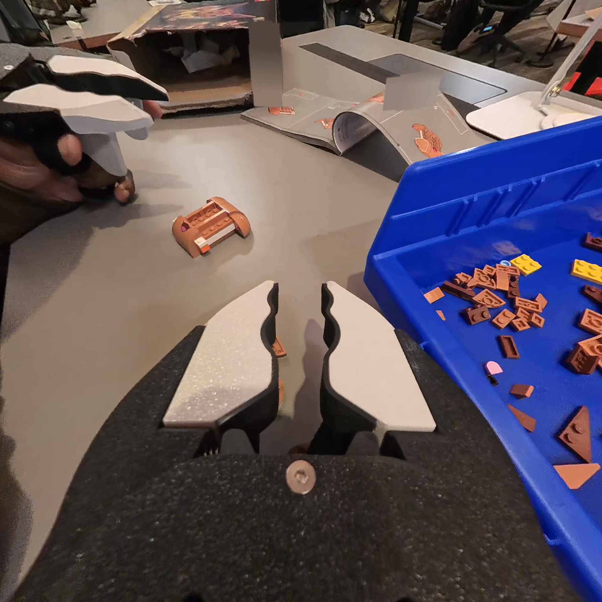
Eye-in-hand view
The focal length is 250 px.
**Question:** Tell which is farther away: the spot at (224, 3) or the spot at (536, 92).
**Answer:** spot at (224, 3)

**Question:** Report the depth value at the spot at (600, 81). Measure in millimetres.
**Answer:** 2038

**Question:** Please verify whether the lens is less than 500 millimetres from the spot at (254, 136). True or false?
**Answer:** True

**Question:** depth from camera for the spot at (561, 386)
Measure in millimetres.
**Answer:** 156

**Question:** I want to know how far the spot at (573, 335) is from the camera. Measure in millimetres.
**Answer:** 173

